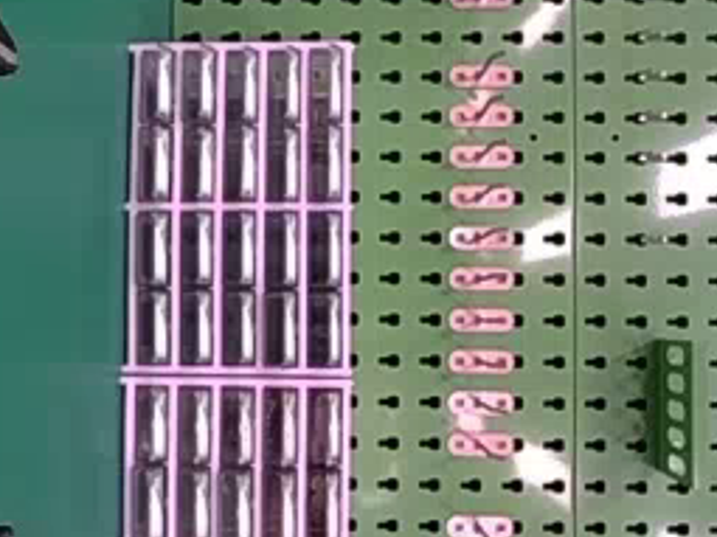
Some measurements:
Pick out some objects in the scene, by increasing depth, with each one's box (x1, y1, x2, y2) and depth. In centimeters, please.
- shiny metal part: [222, 292, 256, 365]; 59.3 cm
- shiny metal part: [138, 290, 172, 365]; 59.5 cm
- shiny metal part: [264, 214, 301, 290]; 59.6 cm
- shiny metal part: [222, 211, 256, 287]; 59.7 cm
- green terminal block: [647, 340, 697, 486]; 69.2 cm
- pink plastic clip: [447, 430, 515, 458]; 73.4 cm
- pink plastic clip: [447, 391, 515, 416]; 73.6 cm
- pink plastic clip: [450, 349, 515, 374]; 73.7 cm
- pink plastic clip: [450, 309, 515, 332]; 73.9 cm
- pink plastic clip: [450, 267, 515, 292]; 73.9 cm
- pink plastic clip: [450, 186, 515, 211]; 74.2 cm
- pink plastic clip: [450, 228, 515, 250]; 74.2 cm
- pink plastic clip: [450, 143, 517, 172]; 74.3 cm
- pink plastic clip: [450, 98, 515, 129]; 74.5 cm
- pink plastic clip: [450, 62, 515, 90]; 74.7 cm

